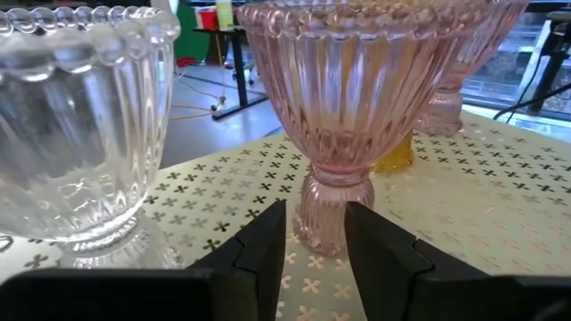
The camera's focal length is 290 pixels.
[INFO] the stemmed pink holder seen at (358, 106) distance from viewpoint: 7.8 cm
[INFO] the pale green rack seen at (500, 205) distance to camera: 14.0 cm
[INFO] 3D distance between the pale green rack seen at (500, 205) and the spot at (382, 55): 11.8 cm
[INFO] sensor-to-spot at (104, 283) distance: 3.5 cm
